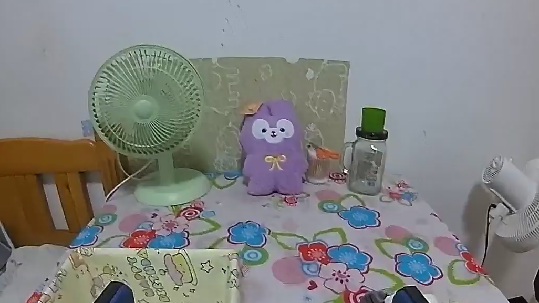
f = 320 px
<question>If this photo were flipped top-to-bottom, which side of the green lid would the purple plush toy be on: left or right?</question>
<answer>left</answer>
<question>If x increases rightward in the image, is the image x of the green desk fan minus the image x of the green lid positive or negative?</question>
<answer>negative</answer>
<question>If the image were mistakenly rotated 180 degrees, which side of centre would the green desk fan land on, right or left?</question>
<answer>right</answer>
